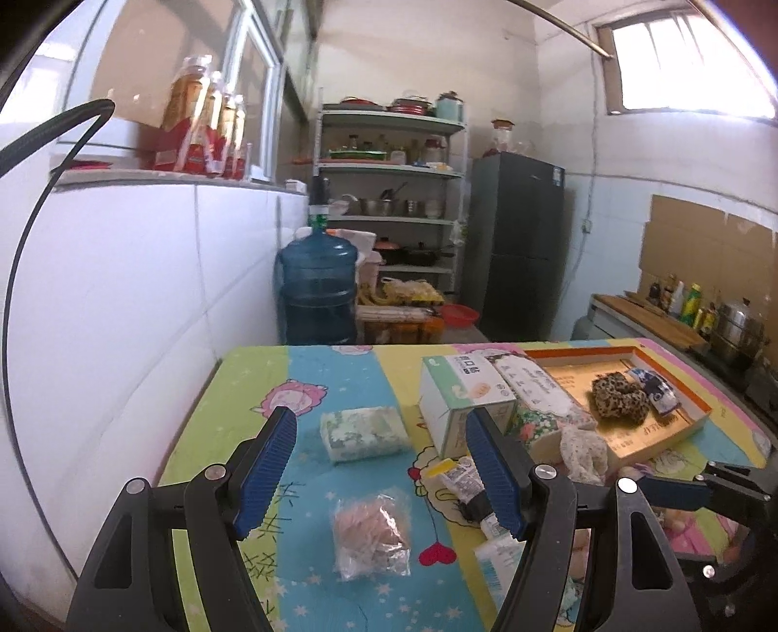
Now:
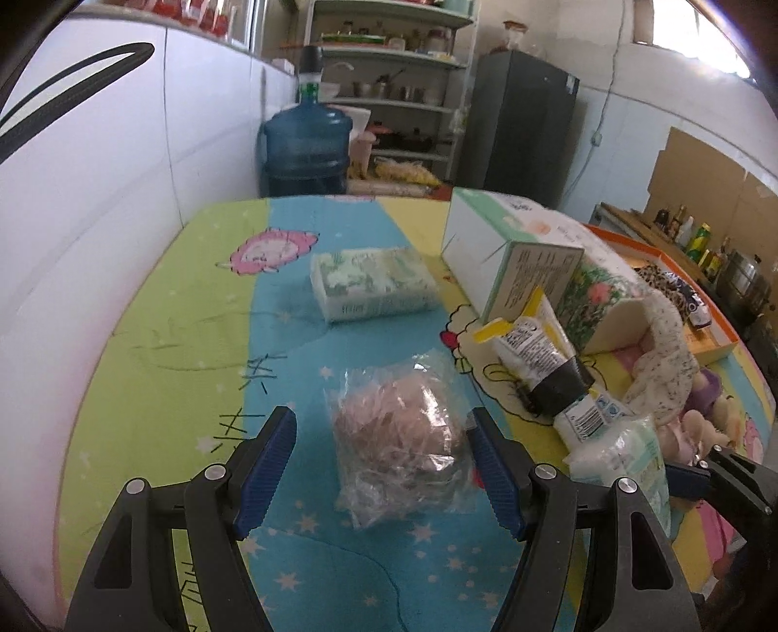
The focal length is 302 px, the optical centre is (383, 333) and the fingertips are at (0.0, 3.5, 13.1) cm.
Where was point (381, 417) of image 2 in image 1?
[356, 523]
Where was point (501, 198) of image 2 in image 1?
[457, 362]
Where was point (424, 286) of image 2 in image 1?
[397, 438]
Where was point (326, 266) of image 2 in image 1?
[331, 424]
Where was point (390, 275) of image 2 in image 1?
[373, 431]
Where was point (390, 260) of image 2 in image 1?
[375, 419]
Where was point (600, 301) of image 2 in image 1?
[527, 437]
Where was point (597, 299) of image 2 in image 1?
[525, 436]
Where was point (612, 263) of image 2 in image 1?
[546, 401]
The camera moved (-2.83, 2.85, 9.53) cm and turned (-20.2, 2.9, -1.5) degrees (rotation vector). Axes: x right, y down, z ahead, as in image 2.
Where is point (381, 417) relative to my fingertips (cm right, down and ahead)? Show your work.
Match in image 1: (356, 523)
Lens distortion: too large to triangulate
Depth by eye ≈ 10.6 cm
Right of the camera = (x − centre x) × depth ÷ focal length = (381 − 383) × 10.6 ÷ 302 = -0.1 cm
Down from the camera = (y − centre y) × depth ÷ focal length = (417 − 333) × 10.6 ÷ 302 = 2.9 cm
From the fingertips = (right, down, depth) − fingertips = (-0.1, 2.9, 10.6) − (0.0, 3.5, 13.1) = (-0.1, -0.6, -2.5) cm
Would closing now pinch that exact spot? maybe
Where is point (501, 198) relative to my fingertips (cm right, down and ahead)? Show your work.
Match in image 1: (457, 362)
Lens distortion: too large to triangulate
Depth by eye ≈ 19.7 cm
Right of the camera ≈ 8.8 cm
Down from the camera ≈ -10.1 cm
From the fingertips = (right, down, depth) − fingertips = (8.8, -10.1, 19.7) − (0.0, 3.5, 13.1) = (8.8, -13.6, 6.6) cm
Would closing now pinch that exact spot? no
